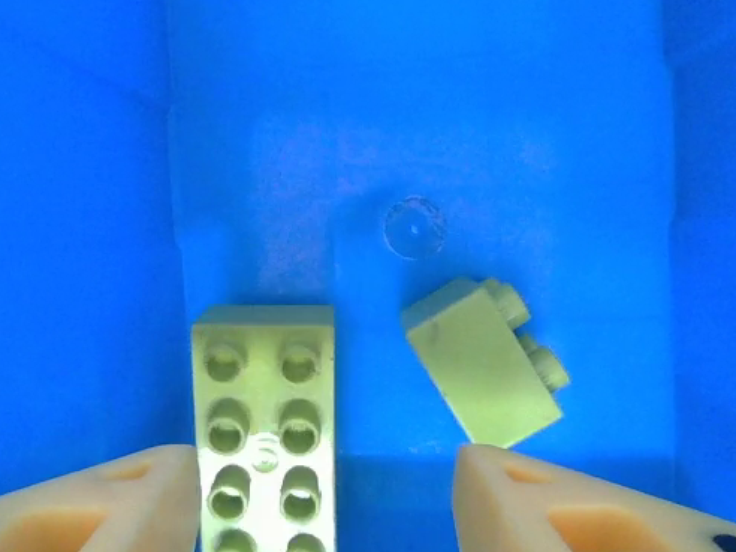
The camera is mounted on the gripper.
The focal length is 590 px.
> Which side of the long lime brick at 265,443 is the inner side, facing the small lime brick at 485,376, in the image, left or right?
right
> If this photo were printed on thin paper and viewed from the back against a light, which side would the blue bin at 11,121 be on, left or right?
right
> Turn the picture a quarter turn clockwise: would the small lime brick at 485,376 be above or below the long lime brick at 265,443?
below
